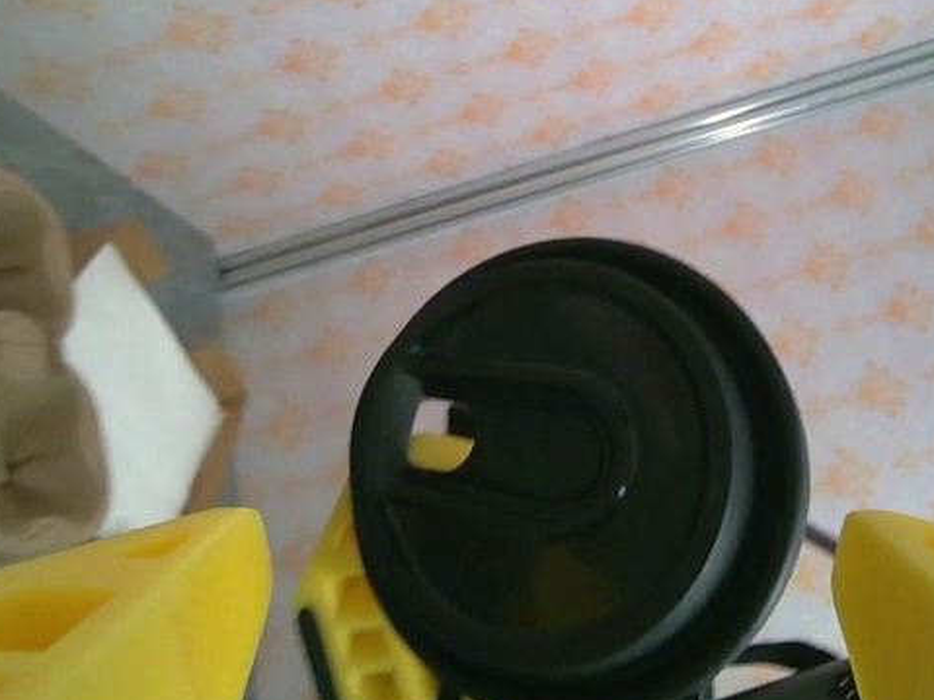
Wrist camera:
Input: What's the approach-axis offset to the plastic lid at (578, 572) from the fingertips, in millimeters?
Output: 25
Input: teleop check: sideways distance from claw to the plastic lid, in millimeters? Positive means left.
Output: -5
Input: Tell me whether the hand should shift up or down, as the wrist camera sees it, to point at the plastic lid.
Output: down
